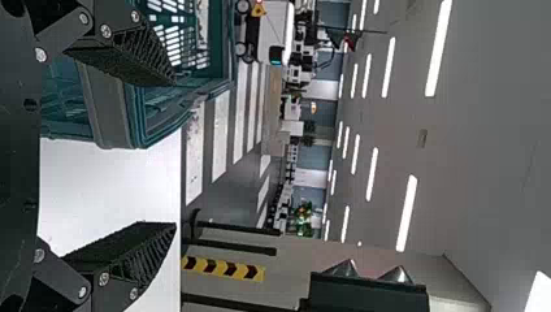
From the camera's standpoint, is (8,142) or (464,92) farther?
(464,92)

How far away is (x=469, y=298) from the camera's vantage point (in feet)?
7.760

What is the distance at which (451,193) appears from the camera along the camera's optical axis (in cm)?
305.7

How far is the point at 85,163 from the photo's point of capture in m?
0.383

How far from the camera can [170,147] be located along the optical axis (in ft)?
2.071

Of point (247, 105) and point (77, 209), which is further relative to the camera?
point (247, 105)

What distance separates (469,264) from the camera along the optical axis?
2607 millimetres

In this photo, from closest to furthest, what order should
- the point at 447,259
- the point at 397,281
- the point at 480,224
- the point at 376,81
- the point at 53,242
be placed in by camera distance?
the point at 53,242, the point at 397,281, the point at 480,224, the point at 447,259, the point at 376,81

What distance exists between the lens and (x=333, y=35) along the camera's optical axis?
19.948 ft

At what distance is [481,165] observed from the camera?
2614mm

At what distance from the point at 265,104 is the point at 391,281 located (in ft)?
17.762

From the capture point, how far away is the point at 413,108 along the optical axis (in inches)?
174.31

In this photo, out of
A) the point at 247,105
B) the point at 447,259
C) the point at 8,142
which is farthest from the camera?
the point at 247,105

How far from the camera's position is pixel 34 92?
9.8 cm

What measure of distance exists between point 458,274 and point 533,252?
90.7 cm

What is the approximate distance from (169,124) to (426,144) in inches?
163.51

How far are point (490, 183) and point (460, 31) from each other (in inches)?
75.34

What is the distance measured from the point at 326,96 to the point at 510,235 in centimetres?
1068.8

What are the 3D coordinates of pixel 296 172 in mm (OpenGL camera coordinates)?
(976, -805, -12945)

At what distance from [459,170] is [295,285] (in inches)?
81.76

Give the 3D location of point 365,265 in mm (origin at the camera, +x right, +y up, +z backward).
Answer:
(885, -1092, -2754)

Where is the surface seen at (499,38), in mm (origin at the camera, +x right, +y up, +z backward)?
(2060, 1072, -2568)

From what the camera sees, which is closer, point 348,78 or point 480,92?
point 480,92
